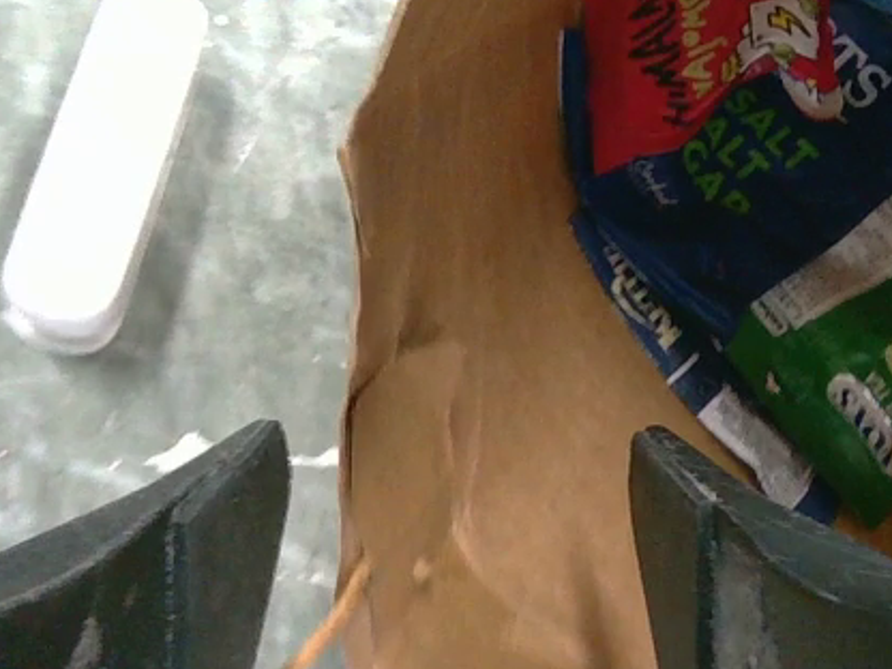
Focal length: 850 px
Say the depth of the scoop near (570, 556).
scoop not found
300 mm forward along the gripper axis — would that still leave it short of the blue snack packet near (753, 174)? (yes/no)
no
